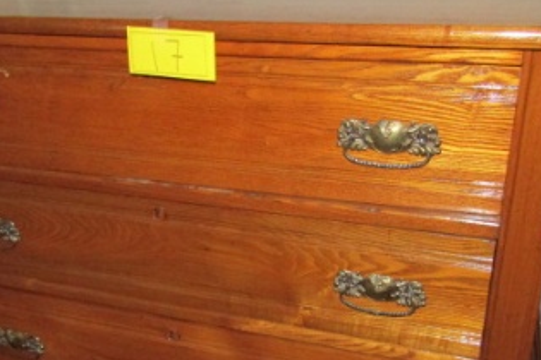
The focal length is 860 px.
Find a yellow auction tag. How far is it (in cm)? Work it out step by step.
Position in the image: (172, 54)
Opposite edges: (129, 47), (215, 59)
Size in the image = √((215 − 129)² + (59 − 47)²) = 87 px
Real size ≈ 11.5 cm
Distance from the camera = focal length × real size / size in the image = 860 × 11.5 / 87 = 113.7 cm
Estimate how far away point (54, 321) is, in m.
1.498
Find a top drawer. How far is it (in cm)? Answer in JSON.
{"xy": [212, 119], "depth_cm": 118.8}
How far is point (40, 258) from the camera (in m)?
1.436
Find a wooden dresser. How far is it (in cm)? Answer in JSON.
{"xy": [237, 208], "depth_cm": 124.6}
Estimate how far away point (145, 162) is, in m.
1.255
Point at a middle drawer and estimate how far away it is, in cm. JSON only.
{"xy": [220, 261], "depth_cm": 130.9}
